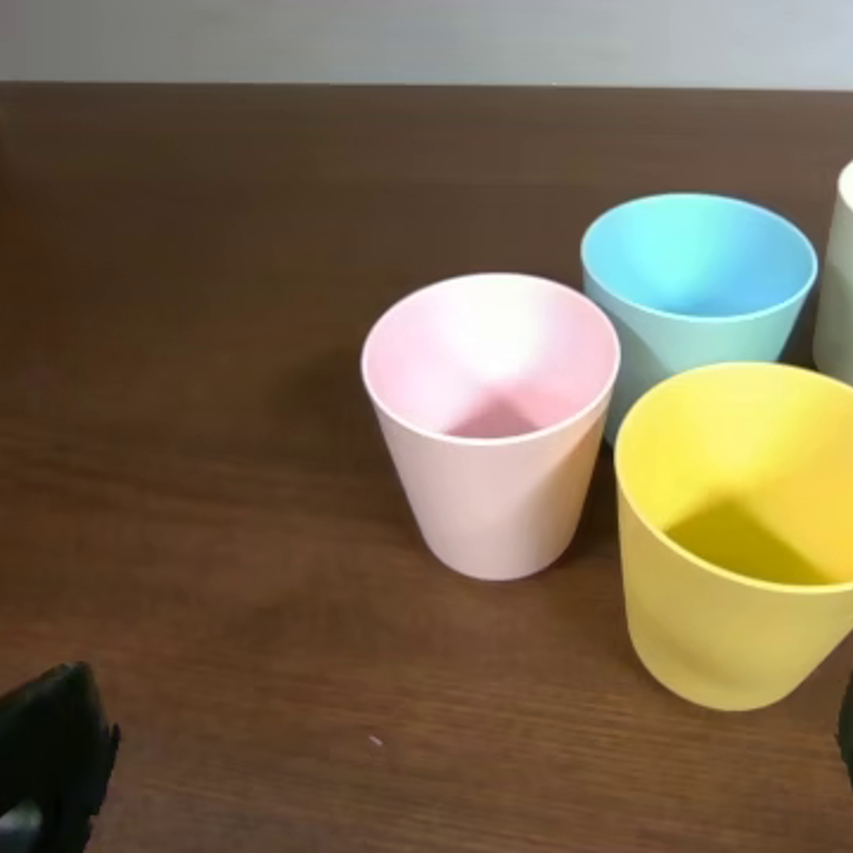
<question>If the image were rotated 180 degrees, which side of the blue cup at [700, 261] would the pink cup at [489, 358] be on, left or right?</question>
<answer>right</answer>
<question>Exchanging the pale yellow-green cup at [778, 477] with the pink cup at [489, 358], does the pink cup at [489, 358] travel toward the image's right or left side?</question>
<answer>right</answer>
